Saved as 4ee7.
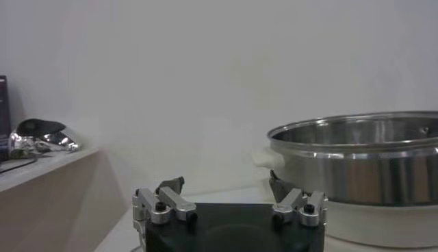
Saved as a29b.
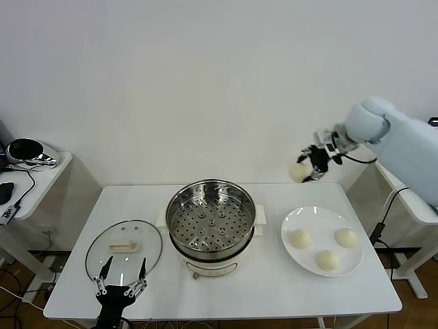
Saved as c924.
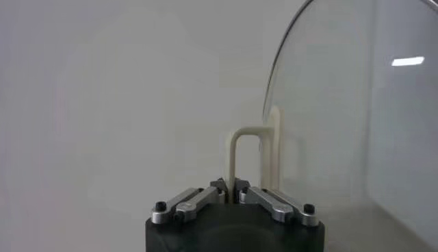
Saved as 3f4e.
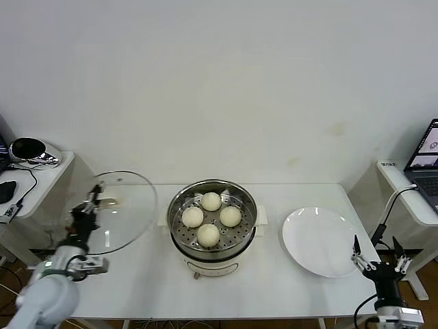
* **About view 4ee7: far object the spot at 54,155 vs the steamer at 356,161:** the spot at 54,155
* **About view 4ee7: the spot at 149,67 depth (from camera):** 27 inches
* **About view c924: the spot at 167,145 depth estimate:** 23 inches
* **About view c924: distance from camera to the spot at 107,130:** 24 inches
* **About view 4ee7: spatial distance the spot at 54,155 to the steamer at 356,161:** 28 inches
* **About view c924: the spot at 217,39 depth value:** 21 inches
